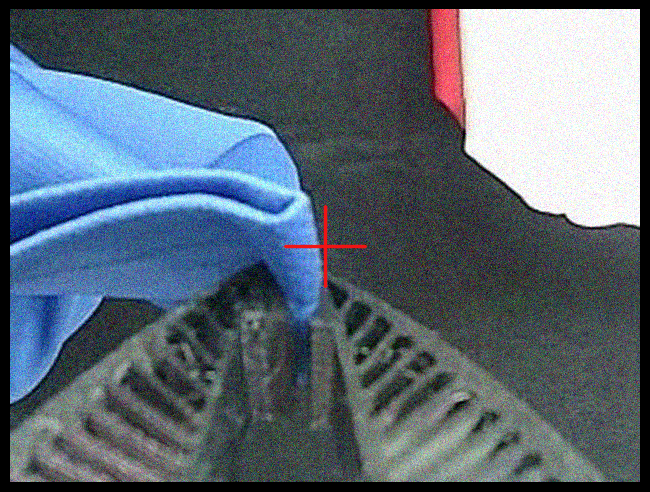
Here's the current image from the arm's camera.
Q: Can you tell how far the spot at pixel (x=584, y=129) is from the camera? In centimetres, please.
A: 28.8 cm
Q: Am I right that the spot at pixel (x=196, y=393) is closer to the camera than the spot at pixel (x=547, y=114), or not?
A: Yes
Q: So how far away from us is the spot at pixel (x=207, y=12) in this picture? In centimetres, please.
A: 30.8 cm
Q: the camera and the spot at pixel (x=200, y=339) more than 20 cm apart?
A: No
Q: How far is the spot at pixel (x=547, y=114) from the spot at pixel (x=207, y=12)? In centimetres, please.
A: 11.1 cm
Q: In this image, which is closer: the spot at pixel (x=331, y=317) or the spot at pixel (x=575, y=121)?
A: The spot at pixel (x=331, y=317)
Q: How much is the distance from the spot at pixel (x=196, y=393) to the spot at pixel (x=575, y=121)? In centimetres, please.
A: 20.7 cm
